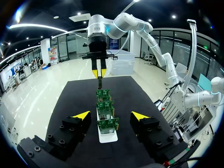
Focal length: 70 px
<question>the depth at the small dark optical module at (100, 82)?</question>
<answer>approx. 11.8 inches</answer>
<question>How much farther from the camera is pixel (81, 47) than pixel (93, 59)?</question>
<answer>approx. 166.9 inches</answer>
<question>What's the distance between pixel (93, 59) and the small dark optical module at (100, 82)?</question>
<answer>approx. 4.0 inches</answer>
<question>Quick one: pixel (153, 99) nearer the lens than pixel (102, 103)? (yes/no)</question>
<answer>no</answer>
<question>I'm trying to tell which is farther from the camera, pixel (157, 123) or pixel (75, 110).</question>
<answer>pixel (75, 110)</answer>
